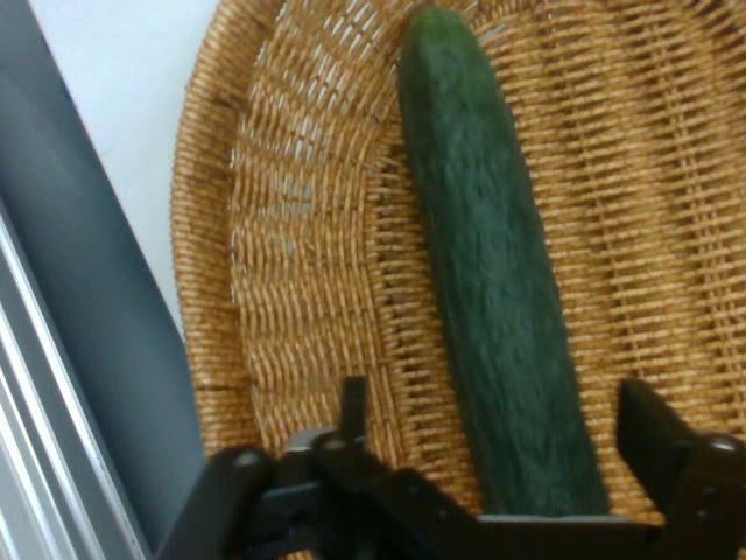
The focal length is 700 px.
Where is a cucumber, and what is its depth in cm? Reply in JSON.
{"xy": [490, 292], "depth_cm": 22.2}
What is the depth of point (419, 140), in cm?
24.0
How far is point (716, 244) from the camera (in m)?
0.243
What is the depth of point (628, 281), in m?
0.251
